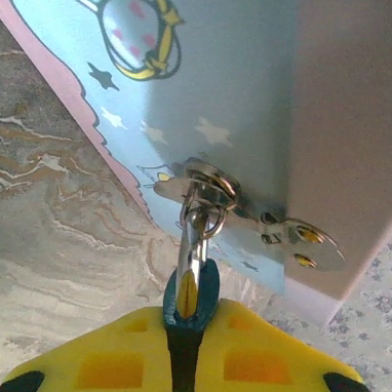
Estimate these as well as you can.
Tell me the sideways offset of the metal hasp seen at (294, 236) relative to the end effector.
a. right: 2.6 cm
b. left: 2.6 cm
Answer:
a.
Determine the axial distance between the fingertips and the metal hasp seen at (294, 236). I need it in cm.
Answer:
0.7 cm.
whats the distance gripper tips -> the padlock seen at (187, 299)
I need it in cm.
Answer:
1.8 cm.
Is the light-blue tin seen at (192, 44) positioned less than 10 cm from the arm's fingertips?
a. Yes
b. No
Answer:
a.
